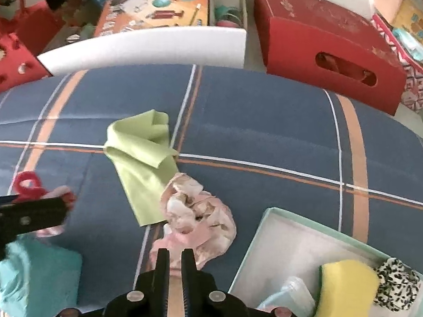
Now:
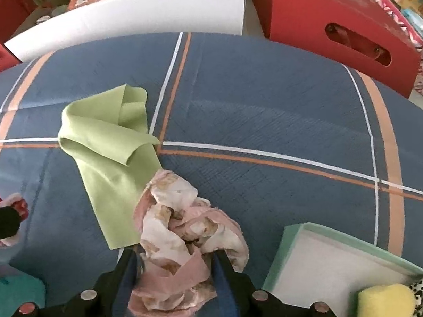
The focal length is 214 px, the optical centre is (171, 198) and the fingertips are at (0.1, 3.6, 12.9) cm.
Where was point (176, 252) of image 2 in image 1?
[191, 219]
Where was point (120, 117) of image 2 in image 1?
[150, 134]
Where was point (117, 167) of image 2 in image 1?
[148, 169]
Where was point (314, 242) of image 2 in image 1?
[281, 224]
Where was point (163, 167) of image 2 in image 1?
[179, 171]
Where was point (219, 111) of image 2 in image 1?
[222, 133]
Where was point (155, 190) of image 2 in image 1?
[176, 184]
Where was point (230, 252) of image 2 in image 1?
[222, 228]
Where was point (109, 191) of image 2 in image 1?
[141, 186]
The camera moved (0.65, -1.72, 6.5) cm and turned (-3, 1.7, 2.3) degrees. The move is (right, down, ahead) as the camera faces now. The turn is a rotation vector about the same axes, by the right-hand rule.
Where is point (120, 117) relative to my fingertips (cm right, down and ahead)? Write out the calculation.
Same point in image 1: (150, 134)
Lens distortion: too large to triangulate
Estimated depth: about 14.7 cm
Right of the camera: about -3.8 cm
Down from the camera: about -6.0 cm
From the fingertips = (right, down, depth) - fingertips = (-3.8, -6.0, 14.7) - (0.1, 3.6, 12.9) = (-3.9, -9.6, 1.8) cm
Between the fingers? no
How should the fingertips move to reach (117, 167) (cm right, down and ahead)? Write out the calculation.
Same point in image 1: (148, 169)
Lens distortion: small
Without the rotation = (148, 169) rotated by (3, -1.7, -2.3) degrees = (140, 158)
Parallax in x = 140 - 117 = 23 px
Pixels from centre = 140 - 171 = -31 px
Depth = (focal length * move right - pixels from centre * move ahead) / parallax = (214 * 0.65 - (-31) * 6.5) / 23 = (139.1 - (-201.5)) / 23 = 340.6 / 23 = 14.8 cm
Right of the camera: about -3.9 cm
Down from the camera: about -2.2 cm
From the fingertips = (right, down, depth) - fingertips = (-3.9, -2.2, 14.8) - (0.1, 3.6, 12.9) = (-4.0, -5.8, 1.9) cm
Between the fingers? no
